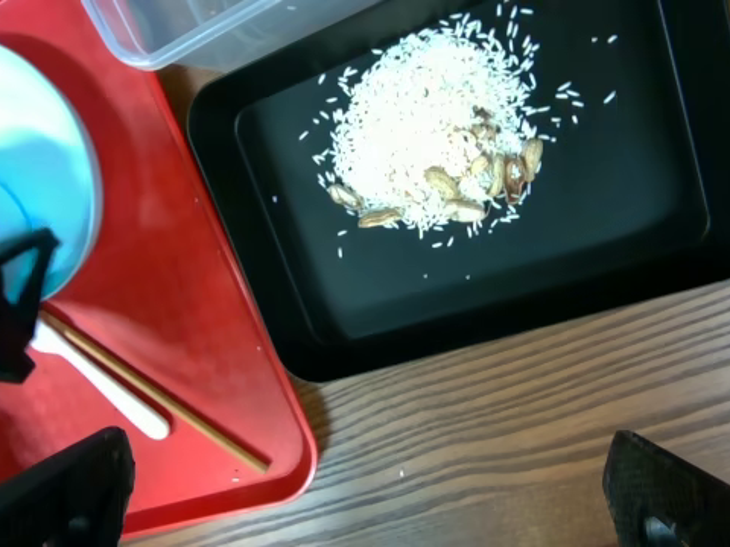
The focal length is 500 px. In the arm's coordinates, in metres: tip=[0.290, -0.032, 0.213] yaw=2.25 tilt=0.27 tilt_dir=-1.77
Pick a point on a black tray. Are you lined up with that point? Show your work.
Black tray: pixel (644, 225)
Spot straight below the gripper: (431, 252)
Gap right in the picture ≈ 0.119 m
Gap up in the picture ≈ 0.021 m
Picture right, in the arm's axes = (cos(yaw), sin(yaw)) = (cos(2.25), sin(2.25)) = (-0.628, 0.778)
Picture up, in the arm's axes = (-sin(yaw), cos(yaw)) = (-0.778, -0.628)
Move = gap right × picture right + gap up × picture up = 0.119 × (-0.628, 0.778) + 0.021 × (-0.778, -0.628) = (-0.091, 0.079) m
Goal = tip + move = (0.290, -0.032) + (-0.091, 0.079) = (0.199, 0.047) m
Length of the move = √((-0.091)² + 0.079²) = 0.121 m
Lined up (within 0.02 m)? 0.121 ≥ 0.02, so no
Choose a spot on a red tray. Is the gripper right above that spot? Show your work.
Red tray: pixel (154, 298)
Spot straight below the gripper: (431, 252)
Gap right in the picture ≈ -0.197 m
Gap up in the picture ≈ -0.042 m
Picture right, in the arm's axes = (cos(yaw), sin(yaw)) = (cos(2.25), sin(2.25)) = (-0.628, 0.778)
Picture up, in the arm's axes = (-sin(yaw), cos(yaw)) = (-0.778, -0.628)
Move = gap right × picture right + gap up × picture up = -0.197 × (-0.628, 0.778) + (-0.042) × (-0.778, -0.628) = (0.156, -0.127) m
Goal = tip + move = (0.290, -0.032) + (0.156, -0.127) = (0.446, -0.159) m
Length of the move = √(0.156² + (-0.127)²) = 0.201 m
Lined up (within 0.02 m)? 0.201 ≥ 0.02, so no
